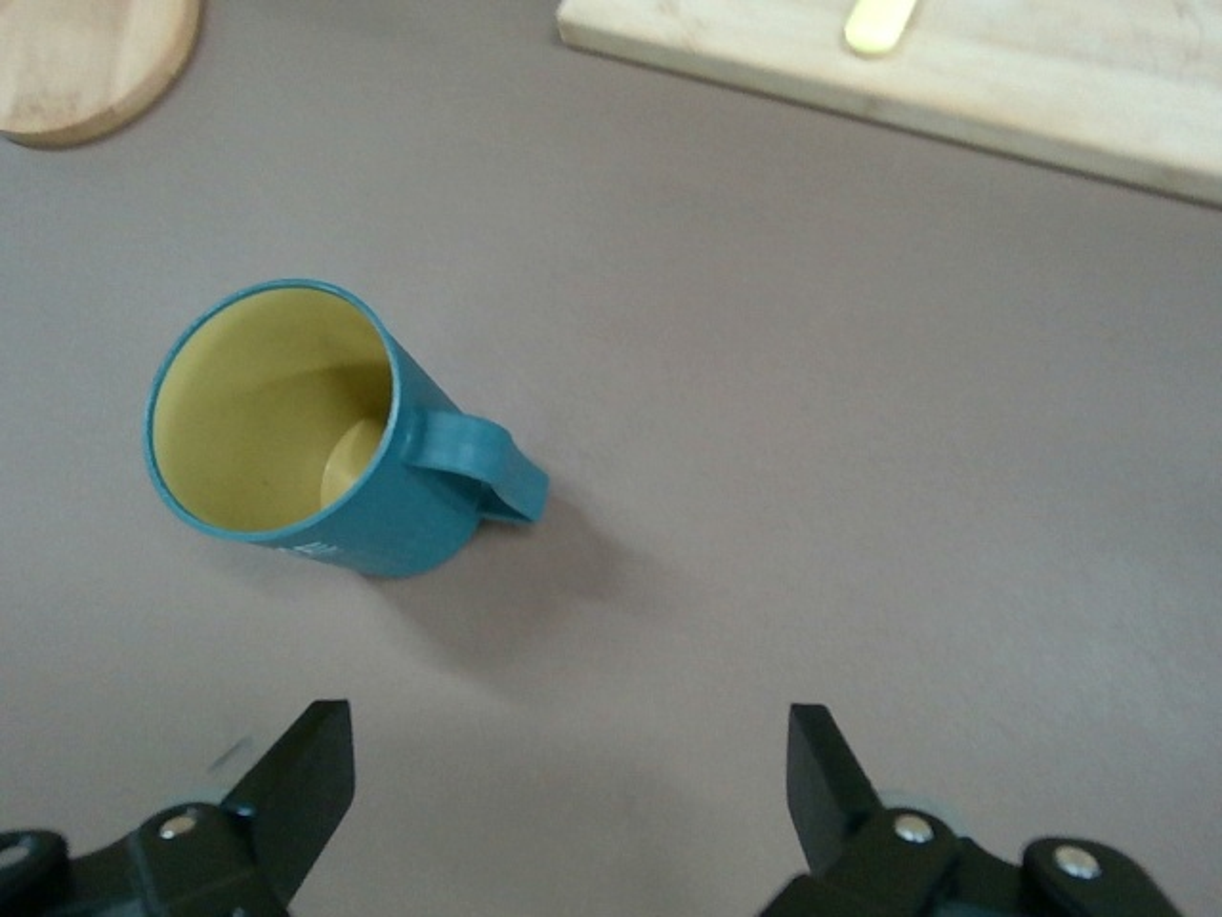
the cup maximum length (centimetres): 11.7
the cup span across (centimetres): 6.8
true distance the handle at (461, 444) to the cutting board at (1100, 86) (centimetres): 29.0
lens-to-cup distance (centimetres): 29.0
